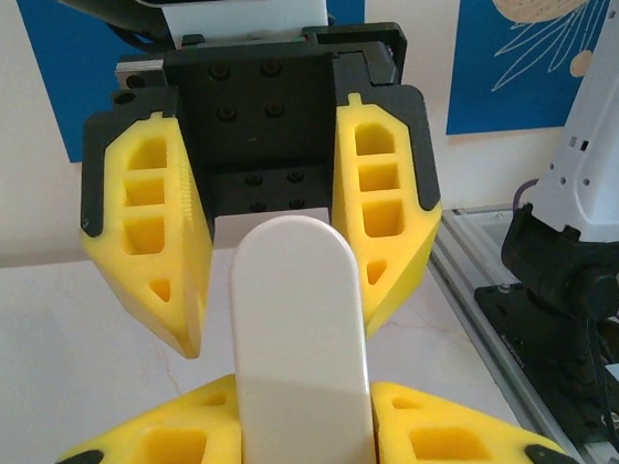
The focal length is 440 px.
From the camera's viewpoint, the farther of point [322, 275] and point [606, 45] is point [606, 45].
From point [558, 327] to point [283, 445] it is 39.9 cm.
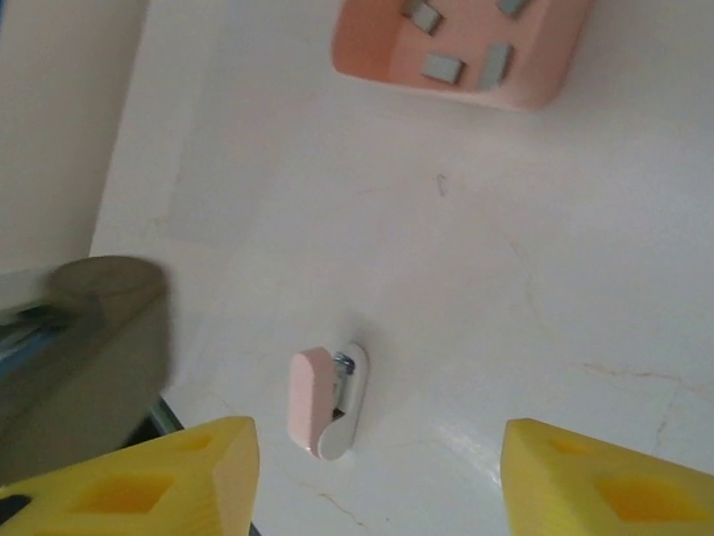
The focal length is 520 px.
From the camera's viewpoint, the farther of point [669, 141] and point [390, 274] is point [390, 274].
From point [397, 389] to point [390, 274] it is 6.5 cm.
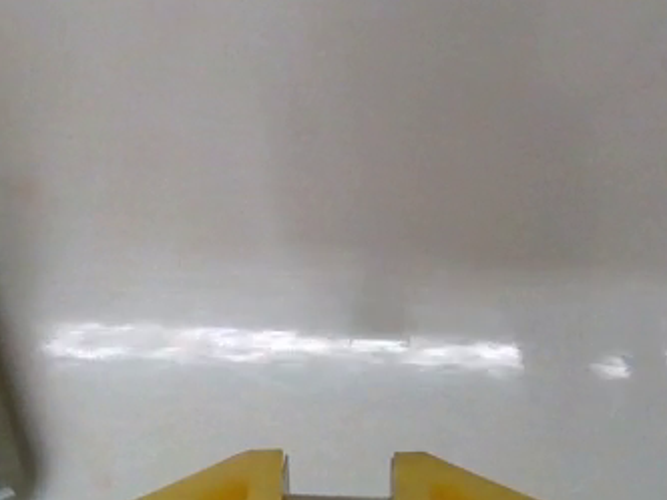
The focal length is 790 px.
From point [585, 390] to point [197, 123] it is 7.6 cm.
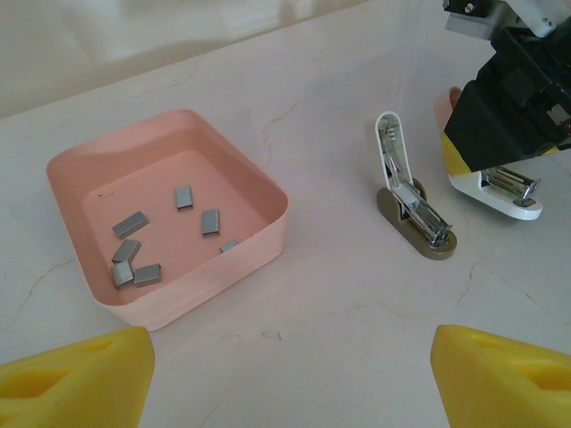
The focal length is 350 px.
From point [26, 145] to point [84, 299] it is 24.3 cm.
